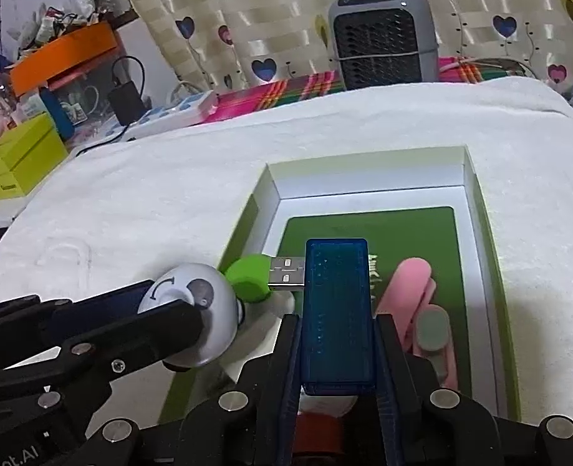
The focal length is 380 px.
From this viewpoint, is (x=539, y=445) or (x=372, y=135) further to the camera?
(x=372, y=135)

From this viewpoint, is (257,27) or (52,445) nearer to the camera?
(52,445)

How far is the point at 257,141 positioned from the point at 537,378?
0.335 meters

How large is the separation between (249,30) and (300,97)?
0.258m

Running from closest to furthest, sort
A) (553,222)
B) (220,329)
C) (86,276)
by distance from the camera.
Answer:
(220,329) < (553,222) < (86,276)

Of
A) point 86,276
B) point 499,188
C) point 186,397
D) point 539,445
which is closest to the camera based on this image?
point 539,445

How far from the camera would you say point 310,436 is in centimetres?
13.3

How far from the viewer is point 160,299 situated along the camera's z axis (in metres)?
0.146

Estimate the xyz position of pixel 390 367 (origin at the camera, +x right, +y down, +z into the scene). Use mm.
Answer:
(26, 34, 90)

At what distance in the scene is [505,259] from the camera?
19.7 cm

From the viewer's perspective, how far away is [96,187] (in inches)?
17.97

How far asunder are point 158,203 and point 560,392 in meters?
0.367

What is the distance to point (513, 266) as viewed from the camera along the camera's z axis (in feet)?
0.628

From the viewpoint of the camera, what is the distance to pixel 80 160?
1.860 ft

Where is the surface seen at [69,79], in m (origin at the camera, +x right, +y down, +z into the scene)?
(-0.508, -0.343, 0.727)

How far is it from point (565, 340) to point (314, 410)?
0.126 meters

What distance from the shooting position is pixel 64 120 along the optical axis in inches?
31.16

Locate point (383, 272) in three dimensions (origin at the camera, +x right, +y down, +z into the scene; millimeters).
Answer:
(57, 24, 220)

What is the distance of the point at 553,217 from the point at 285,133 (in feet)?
0.891

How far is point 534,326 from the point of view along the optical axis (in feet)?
0.524

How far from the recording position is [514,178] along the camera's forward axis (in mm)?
245

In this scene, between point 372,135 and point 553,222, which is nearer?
point 553,222

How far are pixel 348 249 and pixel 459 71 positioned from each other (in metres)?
0.430
